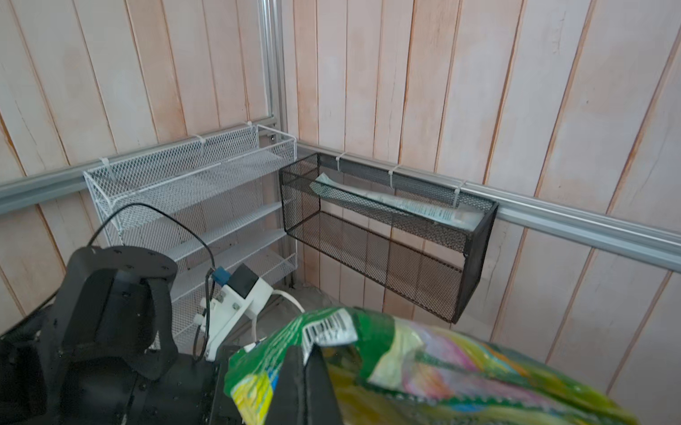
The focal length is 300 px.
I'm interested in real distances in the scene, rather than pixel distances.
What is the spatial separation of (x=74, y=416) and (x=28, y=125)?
0.404 metres

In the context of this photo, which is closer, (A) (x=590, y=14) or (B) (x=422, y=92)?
(A) (x=590, y=14)

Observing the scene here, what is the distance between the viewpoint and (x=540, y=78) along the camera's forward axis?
0.420m

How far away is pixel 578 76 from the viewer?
1.311 ft

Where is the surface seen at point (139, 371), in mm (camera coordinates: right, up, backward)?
(-152, -111, -216)

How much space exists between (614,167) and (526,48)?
0.177 metres

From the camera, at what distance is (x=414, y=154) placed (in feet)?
1.849

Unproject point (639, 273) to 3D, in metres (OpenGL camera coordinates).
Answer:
(0.378, -0.070, -0.442)

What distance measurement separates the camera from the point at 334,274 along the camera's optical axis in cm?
80.8

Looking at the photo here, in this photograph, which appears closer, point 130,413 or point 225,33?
point 130,413

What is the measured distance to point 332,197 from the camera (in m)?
0.514

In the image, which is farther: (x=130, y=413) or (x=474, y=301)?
(x=474, y=301)

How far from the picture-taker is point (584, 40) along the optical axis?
38.5cm

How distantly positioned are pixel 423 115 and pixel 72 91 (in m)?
0.556

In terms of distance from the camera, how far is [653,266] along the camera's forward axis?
1.419 feet

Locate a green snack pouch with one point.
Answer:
(426, 371)

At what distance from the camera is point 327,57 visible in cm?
60.1

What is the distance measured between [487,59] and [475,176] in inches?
6.43
